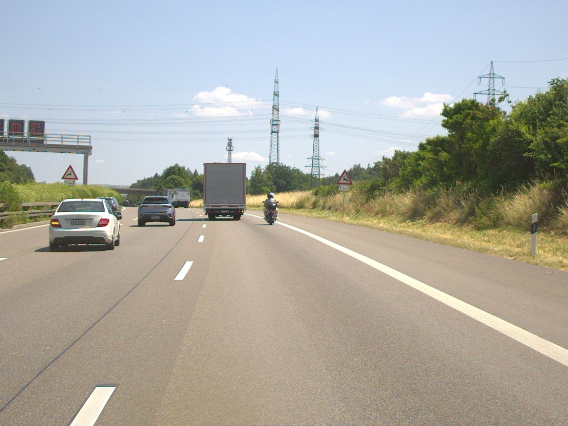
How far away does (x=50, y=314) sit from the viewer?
15.4 m

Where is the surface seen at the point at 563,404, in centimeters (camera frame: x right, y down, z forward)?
(207, 141, 903)

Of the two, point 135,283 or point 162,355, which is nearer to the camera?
point 162,355

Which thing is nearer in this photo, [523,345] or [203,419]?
[203,419]

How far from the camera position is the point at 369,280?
2158 cm

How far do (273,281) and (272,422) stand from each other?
1306cm

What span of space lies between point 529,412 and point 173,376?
124 inches

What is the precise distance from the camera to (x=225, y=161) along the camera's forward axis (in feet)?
239

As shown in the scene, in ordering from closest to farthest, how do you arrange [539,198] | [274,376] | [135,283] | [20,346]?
[274,376], [20,346], [135,283], [539,198]

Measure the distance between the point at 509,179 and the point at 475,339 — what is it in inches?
1561

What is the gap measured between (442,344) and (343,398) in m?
3.57

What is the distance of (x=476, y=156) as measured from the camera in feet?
204

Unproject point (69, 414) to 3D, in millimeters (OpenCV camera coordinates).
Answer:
(-1493, 1392, 8469)

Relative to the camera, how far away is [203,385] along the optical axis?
962 cm

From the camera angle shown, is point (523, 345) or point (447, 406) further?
point (523, 345)

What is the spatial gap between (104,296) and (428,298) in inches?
189

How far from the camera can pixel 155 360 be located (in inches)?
441

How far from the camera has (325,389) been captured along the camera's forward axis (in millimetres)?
9523

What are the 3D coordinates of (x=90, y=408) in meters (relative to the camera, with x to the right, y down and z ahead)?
(-1.37, 1.38, 8.65)

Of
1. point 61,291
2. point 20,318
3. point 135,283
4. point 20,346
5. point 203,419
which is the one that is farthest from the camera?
point 135,283

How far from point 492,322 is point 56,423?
771 centimetres

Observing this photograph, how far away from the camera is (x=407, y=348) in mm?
12085

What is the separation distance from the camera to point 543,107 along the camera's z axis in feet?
161
